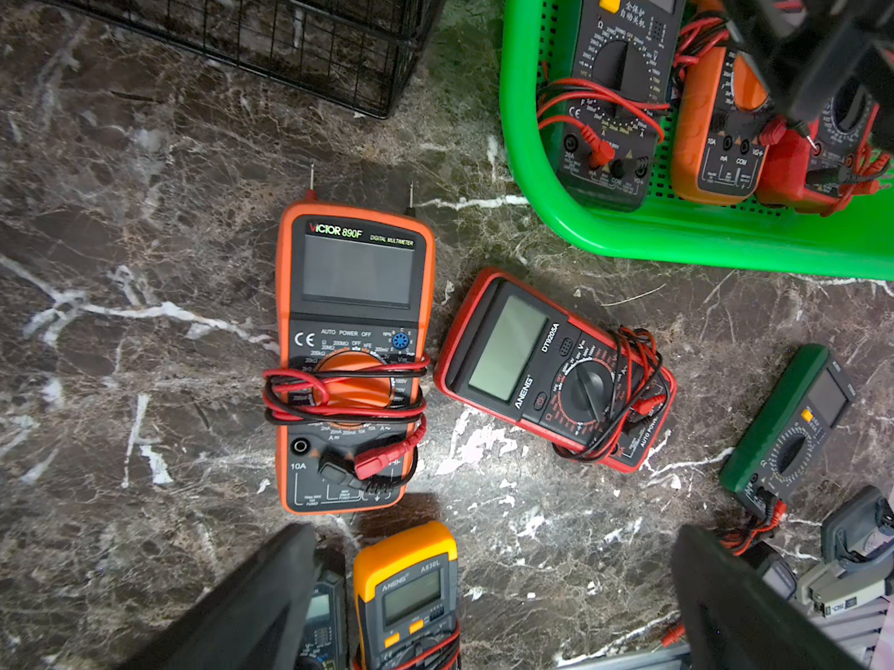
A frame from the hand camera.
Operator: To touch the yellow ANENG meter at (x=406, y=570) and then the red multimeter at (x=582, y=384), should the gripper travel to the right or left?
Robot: right
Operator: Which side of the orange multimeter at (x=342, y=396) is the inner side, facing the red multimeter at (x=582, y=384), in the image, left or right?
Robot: right
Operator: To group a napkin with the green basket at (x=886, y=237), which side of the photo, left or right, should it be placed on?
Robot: right
